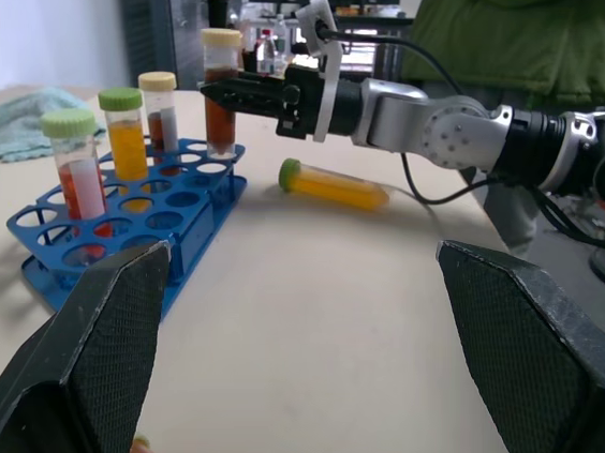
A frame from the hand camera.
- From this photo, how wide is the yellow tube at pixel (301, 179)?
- About 3 cm, judging by the image.
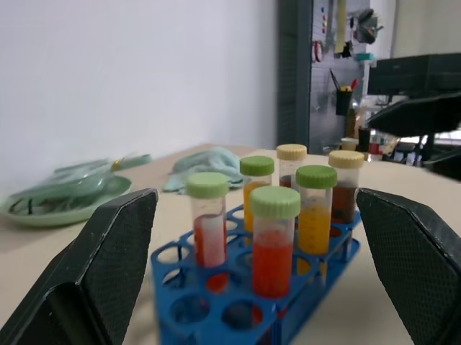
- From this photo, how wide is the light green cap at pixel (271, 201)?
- About 3 cm, judging by the image.
